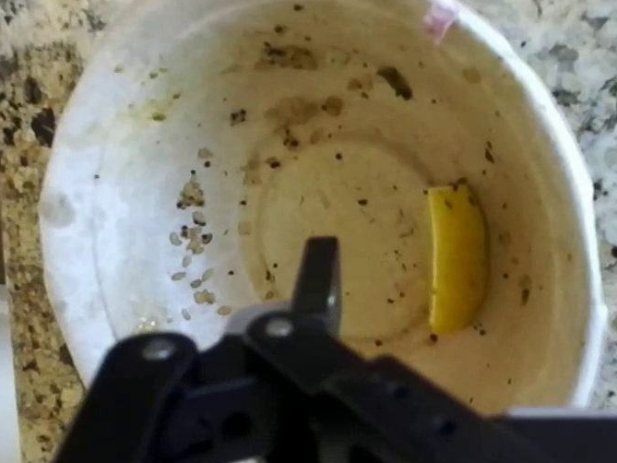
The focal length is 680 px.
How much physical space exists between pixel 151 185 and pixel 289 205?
5.5 cm

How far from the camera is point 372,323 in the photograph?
277mm

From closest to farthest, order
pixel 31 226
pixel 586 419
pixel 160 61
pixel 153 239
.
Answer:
pixel 586 419
pixel 160 61
pixel 153 239
pixel 31 226

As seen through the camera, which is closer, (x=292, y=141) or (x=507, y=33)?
(x=507, y=33)

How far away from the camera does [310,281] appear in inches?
5.36

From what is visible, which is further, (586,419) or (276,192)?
(276,192)

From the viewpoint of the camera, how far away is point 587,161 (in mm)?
234

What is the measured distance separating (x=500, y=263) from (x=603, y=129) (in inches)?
2.40

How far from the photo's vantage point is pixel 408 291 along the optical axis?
267 millimetres

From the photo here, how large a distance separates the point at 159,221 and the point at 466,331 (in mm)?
123

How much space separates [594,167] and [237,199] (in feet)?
0.456

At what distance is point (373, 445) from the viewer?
3.64 inches

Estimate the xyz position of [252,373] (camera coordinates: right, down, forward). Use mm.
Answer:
(-9, 24, 117)

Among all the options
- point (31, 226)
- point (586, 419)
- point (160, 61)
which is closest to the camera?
point (586, 419)

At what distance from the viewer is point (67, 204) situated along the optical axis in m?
0.238

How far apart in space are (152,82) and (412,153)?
0.311ft

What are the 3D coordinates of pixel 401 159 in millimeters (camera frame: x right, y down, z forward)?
(36, -28, 255)

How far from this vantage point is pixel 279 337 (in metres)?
0.115

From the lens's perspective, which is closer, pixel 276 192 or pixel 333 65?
pixel 333 65

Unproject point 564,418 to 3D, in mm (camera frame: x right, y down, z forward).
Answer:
(36, 27, 93)

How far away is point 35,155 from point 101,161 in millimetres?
137

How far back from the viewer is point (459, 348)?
0.252 metres

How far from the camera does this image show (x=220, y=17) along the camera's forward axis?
0.219 metres
